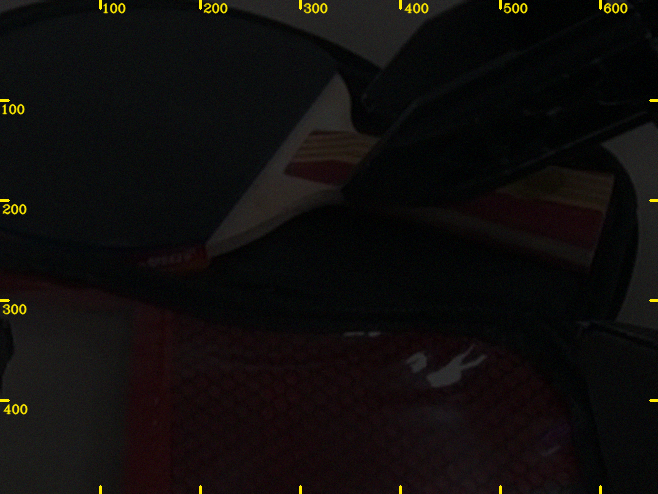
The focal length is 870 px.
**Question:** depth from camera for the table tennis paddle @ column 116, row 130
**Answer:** ~30.2 centimetres.

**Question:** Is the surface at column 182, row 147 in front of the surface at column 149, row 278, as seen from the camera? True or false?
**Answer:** False.

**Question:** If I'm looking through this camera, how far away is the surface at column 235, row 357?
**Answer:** ~21.6 centimetres.

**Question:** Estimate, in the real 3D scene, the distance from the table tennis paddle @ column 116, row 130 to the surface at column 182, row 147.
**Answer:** ~2.6 centimetres.

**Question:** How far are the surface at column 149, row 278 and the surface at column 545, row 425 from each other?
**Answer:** ~10.7 centimetres.

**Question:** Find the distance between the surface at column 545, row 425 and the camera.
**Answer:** ~21.5 centimetres.

